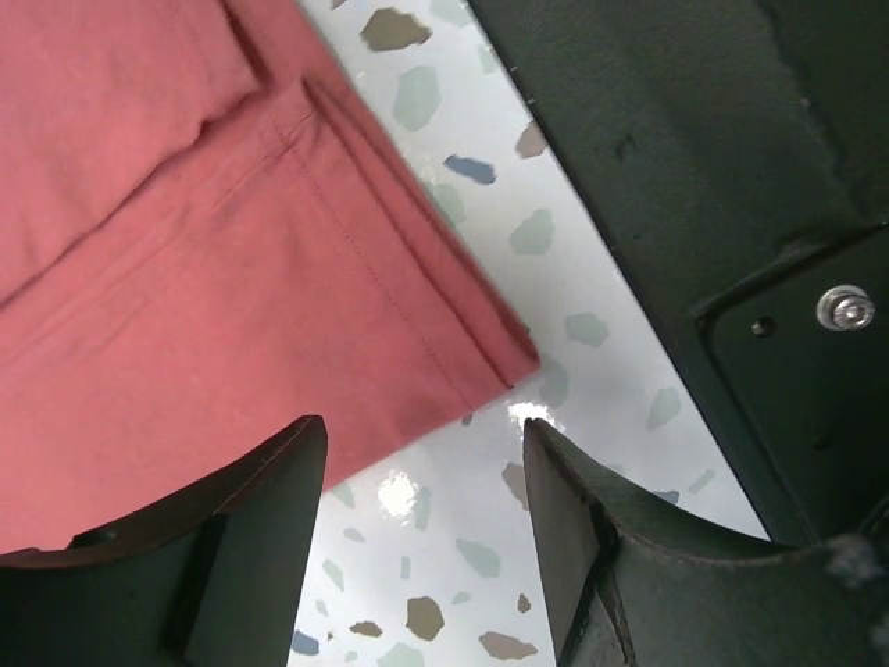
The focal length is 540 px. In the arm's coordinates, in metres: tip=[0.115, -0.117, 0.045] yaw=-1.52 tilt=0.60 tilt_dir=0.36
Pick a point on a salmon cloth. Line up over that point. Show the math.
Salmon cloth: at (229, 264)
Where the gripper would land: (450, 380)
Error right in the image ≈ -0.078 m
Error up in the image ≈ 0.037 m
Image right, in the arm's axes = (cos(yaw), sin(yaw)) = (cos(-1.52), sin(-1.52)) = (0.051, -0.999)
Image up, in the arm's axes = (-sin(yaw), cos(yaw)) = (0.999, 0.051)
Move = error right × image right + error up × image up = -0.078 × (0.051, -0.999) + 0.037 × (0.999, 0.051) = (0.033, 0.080) m
Goal = tip + move = (0.115, -0.117) + (0.033, 0.080) = (0.148, -0.037) m
Distance to move = √(0.033² + 0.080²) = 0.087 m
Lined up already (within 0.02 m)? 0.087 ≥ 0.02, so no
